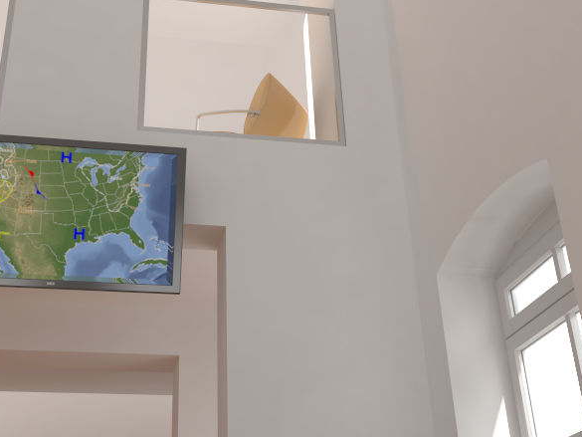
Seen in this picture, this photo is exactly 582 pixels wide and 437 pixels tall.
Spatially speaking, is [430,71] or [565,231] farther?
[430,71]

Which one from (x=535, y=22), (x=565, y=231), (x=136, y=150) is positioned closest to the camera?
(x=565, y=231)

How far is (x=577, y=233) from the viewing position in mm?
3507

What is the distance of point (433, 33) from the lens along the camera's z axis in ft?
16.8

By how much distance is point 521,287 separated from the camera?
4992 mm

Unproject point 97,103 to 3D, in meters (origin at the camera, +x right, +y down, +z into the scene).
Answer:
(-1.17, -0.70, 5.26)

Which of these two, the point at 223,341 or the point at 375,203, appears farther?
the point at 375,203

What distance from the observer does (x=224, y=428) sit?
4700 millimetres

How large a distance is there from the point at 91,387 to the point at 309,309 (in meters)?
5.16

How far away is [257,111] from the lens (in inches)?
217

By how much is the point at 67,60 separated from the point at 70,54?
0.05 metres

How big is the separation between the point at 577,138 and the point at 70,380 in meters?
6.91

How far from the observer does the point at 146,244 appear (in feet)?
15.8

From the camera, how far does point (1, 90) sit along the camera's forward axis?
204 inches

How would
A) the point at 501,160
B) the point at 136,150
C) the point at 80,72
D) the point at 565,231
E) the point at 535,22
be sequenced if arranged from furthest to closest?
the point at 80,72 → the point at 136,150 → the point at 501,160 → the point at 535,22 → the point at 565,231

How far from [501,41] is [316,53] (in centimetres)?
181

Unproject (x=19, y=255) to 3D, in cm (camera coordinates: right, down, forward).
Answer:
(-144, 19, 464)

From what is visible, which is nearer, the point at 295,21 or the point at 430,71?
the point at 430,71

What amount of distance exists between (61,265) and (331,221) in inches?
62.8

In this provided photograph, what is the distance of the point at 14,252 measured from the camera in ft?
15.2

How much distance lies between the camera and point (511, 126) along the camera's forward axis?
13.4 feet

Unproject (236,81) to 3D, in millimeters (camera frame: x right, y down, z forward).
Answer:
(-350, -877, 5585)

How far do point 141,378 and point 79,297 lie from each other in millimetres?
2374
